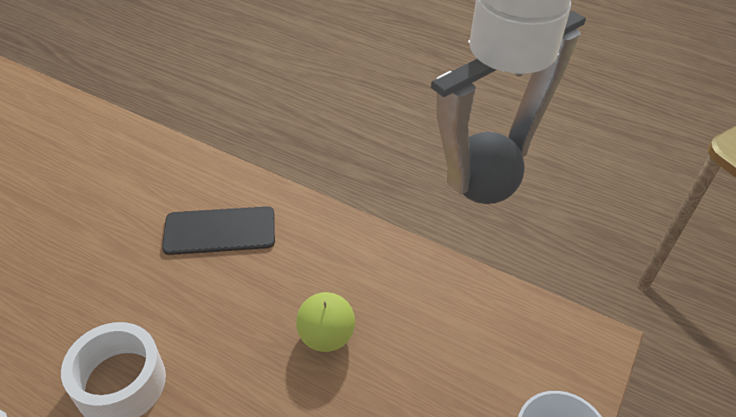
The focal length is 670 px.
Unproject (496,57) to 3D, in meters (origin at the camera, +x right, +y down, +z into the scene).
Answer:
(0.080, -0.094, 0.419)

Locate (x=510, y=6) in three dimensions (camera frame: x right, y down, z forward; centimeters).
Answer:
(8.4, -11.8, 39.2)

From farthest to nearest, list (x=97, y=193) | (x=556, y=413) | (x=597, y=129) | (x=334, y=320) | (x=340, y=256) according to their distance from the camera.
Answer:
(x=597, y=129), (x=97, y=193), (x=340, y=256), (x=334, y=320), (x=556, y=413)

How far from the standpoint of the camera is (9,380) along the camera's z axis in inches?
29.38

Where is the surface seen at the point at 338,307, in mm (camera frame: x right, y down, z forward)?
(-33, 111, 751)

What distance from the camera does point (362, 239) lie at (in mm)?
894

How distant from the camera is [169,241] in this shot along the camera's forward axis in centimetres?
87.3

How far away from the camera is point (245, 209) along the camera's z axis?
91.2 cm

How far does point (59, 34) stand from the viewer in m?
2.245

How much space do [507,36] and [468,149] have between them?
3.53 inches

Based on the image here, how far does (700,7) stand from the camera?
2.465 meters

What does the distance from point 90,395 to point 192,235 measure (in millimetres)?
254

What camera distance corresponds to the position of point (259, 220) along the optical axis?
0.901 meters

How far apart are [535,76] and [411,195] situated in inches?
51.31

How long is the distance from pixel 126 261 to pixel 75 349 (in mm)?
162

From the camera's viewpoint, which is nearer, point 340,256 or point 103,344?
point 103,344

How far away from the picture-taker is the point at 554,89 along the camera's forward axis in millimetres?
494

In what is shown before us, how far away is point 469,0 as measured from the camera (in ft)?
8.053

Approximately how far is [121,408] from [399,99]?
1516 mm

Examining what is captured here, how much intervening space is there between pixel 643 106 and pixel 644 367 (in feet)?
3.050

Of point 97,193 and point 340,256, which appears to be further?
point 97,193

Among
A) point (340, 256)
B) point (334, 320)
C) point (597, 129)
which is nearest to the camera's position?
point (334, 320)
